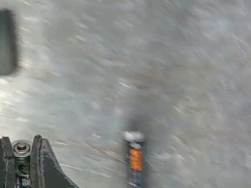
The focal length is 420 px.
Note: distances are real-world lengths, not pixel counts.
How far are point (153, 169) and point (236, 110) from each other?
0.052m

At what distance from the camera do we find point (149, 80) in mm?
230

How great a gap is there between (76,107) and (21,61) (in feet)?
0.132

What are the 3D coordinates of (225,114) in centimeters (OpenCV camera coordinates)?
(4.9, 1.1, 23.0)

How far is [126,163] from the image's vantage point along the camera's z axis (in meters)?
0.233

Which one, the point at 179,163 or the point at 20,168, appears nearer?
the point at 20,168

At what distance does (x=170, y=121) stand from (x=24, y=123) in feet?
0.263

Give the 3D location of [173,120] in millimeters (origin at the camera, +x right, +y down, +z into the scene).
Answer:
(23, 14, 231)

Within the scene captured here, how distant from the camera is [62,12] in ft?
0.754

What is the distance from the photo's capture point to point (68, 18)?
23.0 centimetres

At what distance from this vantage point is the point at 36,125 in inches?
9.30

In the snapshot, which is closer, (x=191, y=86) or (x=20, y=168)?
(x=20, y=168)

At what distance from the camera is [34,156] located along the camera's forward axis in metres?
0.119

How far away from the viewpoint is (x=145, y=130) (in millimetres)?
233

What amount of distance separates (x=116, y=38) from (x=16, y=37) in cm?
5.6

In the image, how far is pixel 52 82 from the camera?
9.18 inches

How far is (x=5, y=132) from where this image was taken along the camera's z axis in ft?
0.779

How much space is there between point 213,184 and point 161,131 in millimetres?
38

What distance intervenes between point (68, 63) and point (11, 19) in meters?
0.041

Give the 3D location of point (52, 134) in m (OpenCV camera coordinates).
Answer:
(-0.041, 0.023, 0.236)
